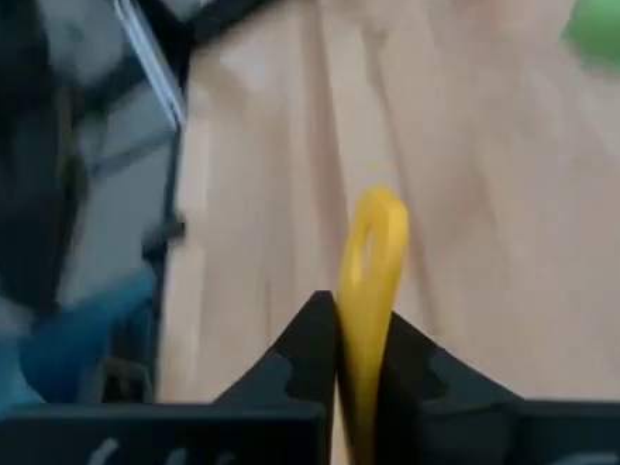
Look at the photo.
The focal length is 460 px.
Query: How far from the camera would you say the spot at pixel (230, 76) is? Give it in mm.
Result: About 497 mm.
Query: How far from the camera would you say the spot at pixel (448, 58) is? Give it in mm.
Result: About 340 mm.
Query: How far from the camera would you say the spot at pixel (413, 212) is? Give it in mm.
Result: About 302 mm.
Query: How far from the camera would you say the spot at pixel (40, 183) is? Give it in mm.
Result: About 153 mm.
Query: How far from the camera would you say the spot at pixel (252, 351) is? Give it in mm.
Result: About 325 mm.
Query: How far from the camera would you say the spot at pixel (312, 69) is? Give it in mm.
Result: About 424 mm.
